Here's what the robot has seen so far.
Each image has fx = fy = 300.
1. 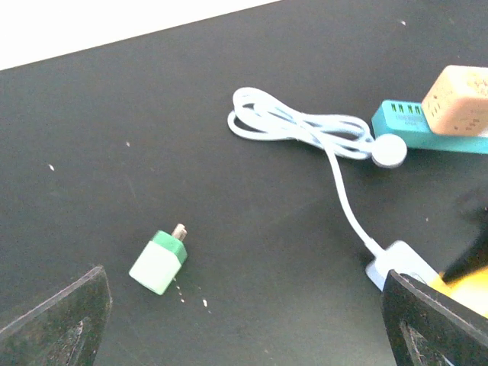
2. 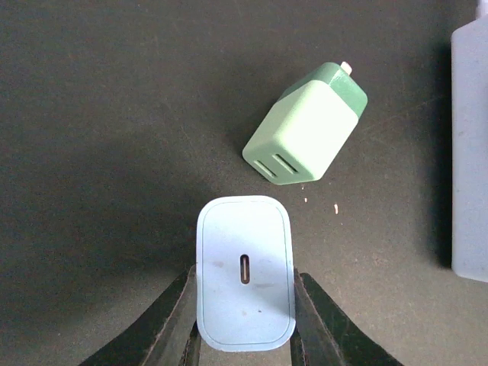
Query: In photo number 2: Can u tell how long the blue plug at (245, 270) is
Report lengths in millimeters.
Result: Approximately 43 millimetres
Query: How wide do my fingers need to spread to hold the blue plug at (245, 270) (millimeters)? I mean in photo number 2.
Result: Approximately 28 millimetres
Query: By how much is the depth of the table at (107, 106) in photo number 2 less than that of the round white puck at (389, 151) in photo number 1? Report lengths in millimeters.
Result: 219 millimetres
